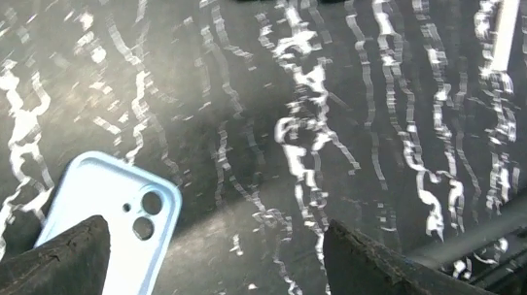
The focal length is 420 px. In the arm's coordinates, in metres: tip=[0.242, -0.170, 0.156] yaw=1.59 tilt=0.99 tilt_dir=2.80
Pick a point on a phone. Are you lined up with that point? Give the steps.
Phone: pixel (107, 189)
Where the gripper would land if lowered straight down: (116, 205)
Offset right in the image: about -0.006 m
Offset up in the image: about 0.010 m
Image right, in the arm's axes = (cos(yaw), sin(yaw)) = (cos(1.59), sin(1.59)) = (-0.019, 1.000)
Image up, in the arm's axes = (-sin(yaw), cos(yaw)) = (-1.000, -0.019)
Move = offset right * image right + offset up * image up = -0.006 * (-0.019, 1.000) + 0.010 * (-1.000, -0.019) = (-0.010, -0.006) m
Goal = tip + move = (0.242, -0.170) + (-0.010, -0.006) = (0.232, -0.176) m
Distance to move = sqrt((-0.010)^2 + (-0.006)^2) = 0.012 m
Lined up (within 0.02 m)? 0.012 < 0.02, so yes
